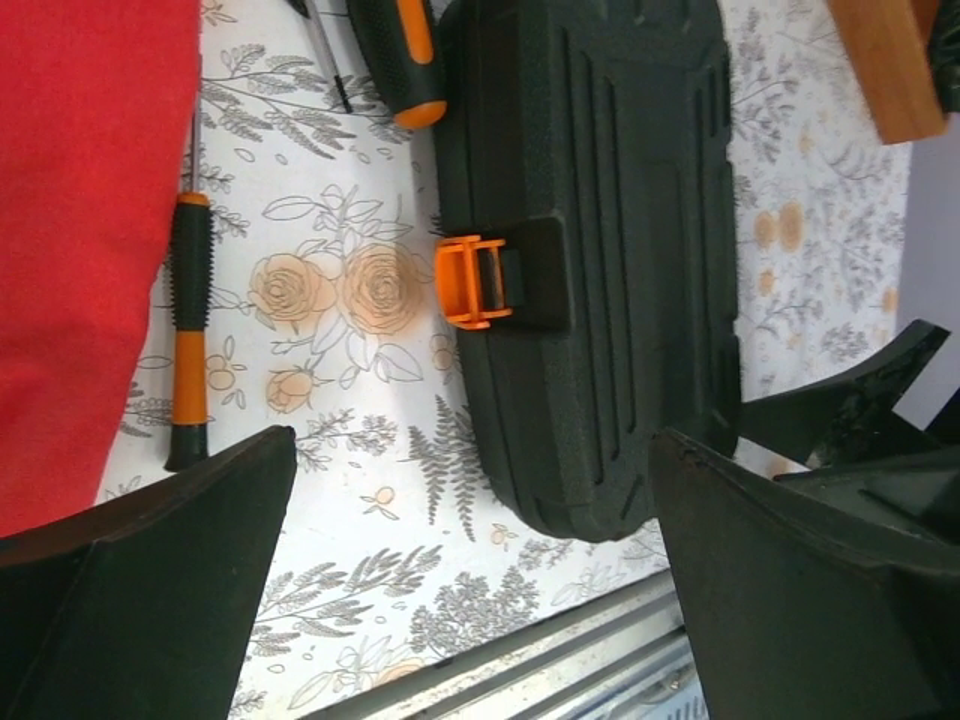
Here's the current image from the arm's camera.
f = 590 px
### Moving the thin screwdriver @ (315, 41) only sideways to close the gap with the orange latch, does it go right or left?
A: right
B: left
A

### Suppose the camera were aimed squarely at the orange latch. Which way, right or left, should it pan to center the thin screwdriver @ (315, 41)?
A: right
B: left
B

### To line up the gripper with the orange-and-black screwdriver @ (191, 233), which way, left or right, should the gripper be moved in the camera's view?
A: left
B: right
A

